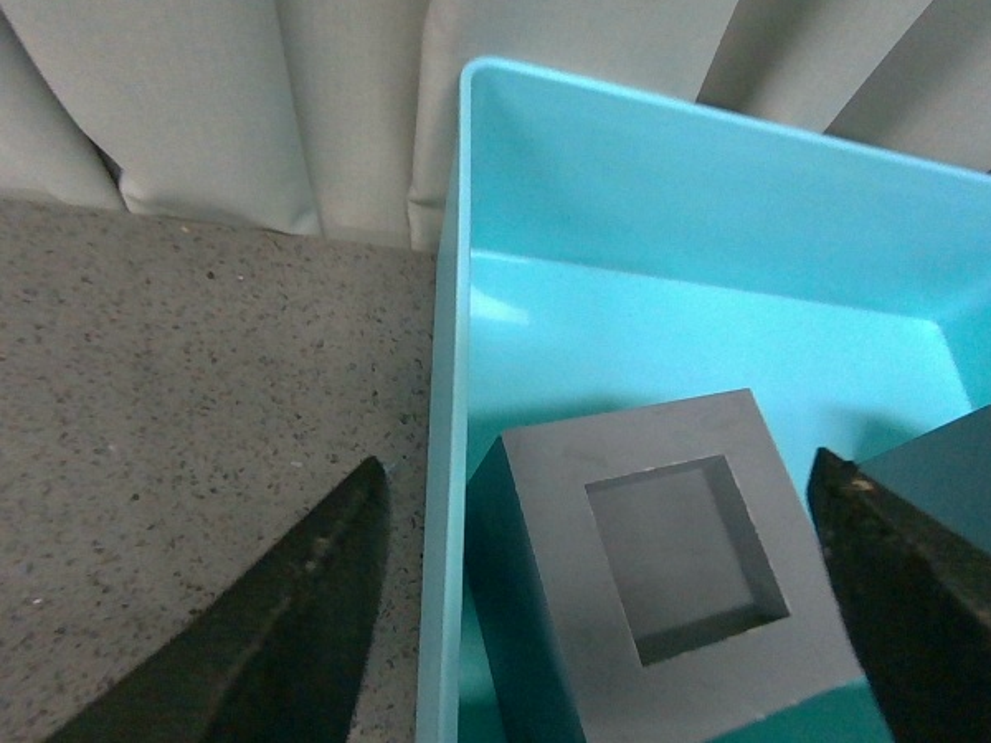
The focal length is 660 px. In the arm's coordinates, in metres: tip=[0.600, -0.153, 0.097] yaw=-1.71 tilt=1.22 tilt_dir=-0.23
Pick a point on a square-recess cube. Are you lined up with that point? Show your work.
Square-recess cube: pixel (644, 562)
Going straight down, the gripper lands at: (422, 698)
Error right in the image ≈ 0.046 m
Error up in the image ≈ 0.022 m
Image right, in the arm's axes = (cos(yaw), sin(yaw)) = (cos(-1.71), sin(-1.71)) = (-0.139, -0.990)
Image up, in the arm's axes = (-sin(yaw), cos(yaw)) = (0.990, -0.139)
Move = error right × image right + error up × image up = 0.046 × (-0.139, -0.990) + 0.022 × (0.990, -0.139) = (0.015, -0.049) m
Target = tip + move = (0.600, -0.153) + (0.015, -0.049) = (0.615, -0.202) m
Distance to move = √(0.015² + (-0.049)²) = 0.051 m
Lined up (within 0.02 m)? 0.051 ≥ 0.02, so no
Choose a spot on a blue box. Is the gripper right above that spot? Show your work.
Blue box: pixel (648, 248)
Going straight down, the gripper lands at: (422, 698)
Error right in the image ≈ 0.078 m
Error up in the image ≈ 0.192 m
Image right, in the arm's axes = (cos(yaw), sin(yaw)) = (cos(-1.71), sin(-1.71)) = (-0.139, -0.990)
Image up, in the arm's axes = (-sin(yaw), cos(yaw)) = (0.990, -0.139)
Move = error right × image right + error up × image up = 0.078 × (-0.139, -0.990) + 0.192 × (0.990, -0.139) = (0.179, -0.104) m
Target = tip + move = (0.600, -0.153) + (0.179, -0.104) = (0.779, -0.257) m
Distance to move = √(0.179² + (-0.104)²) = 0.207 m
Lined up (within 0.02 m)? 0.207 ≥ 0.02, so no
